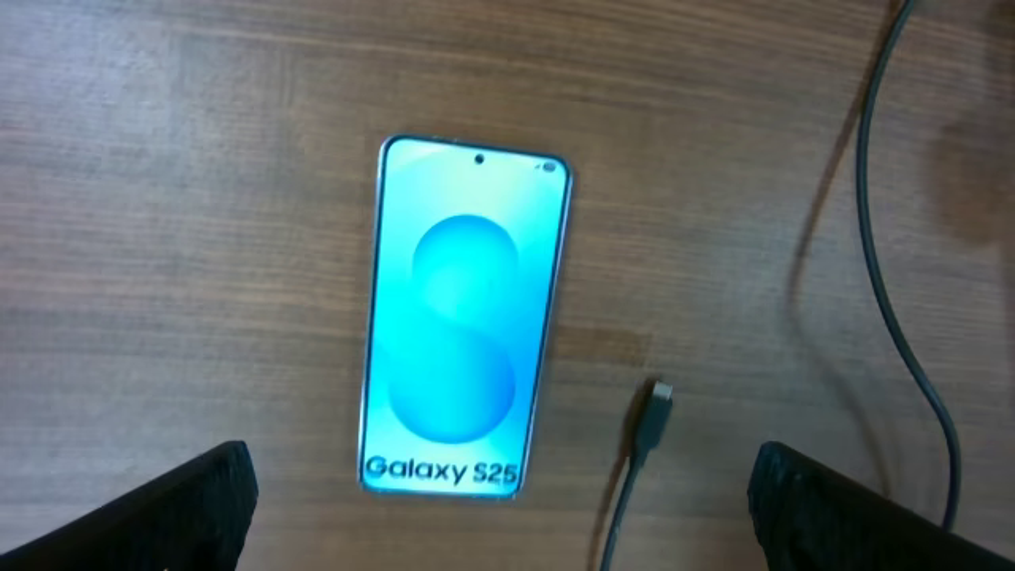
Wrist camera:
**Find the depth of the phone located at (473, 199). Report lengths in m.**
0.191 metres.

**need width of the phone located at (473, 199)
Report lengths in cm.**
6.9 centimetres.

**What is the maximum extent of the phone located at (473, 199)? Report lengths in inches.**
5.7 inches.

